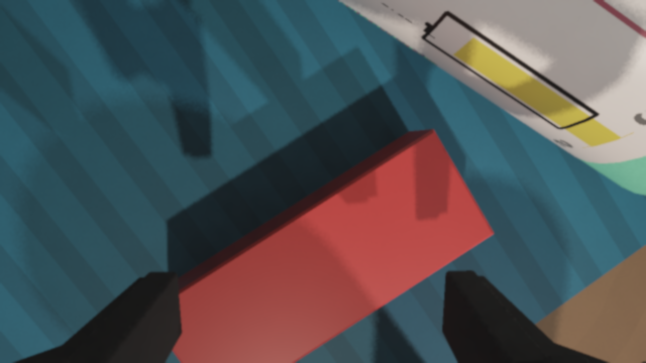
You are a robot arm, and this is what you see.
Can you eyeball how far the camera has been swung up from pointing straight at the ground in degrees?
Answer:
7°
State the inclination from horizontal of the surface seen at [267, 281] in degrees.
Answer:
0°
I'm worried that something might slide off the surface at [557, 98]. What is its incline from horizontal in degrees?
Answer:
66°
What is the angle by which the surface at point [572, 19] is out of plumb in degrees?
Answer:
47°
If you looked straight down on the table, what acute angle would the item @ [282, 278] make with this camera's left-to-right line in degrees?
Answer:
32°
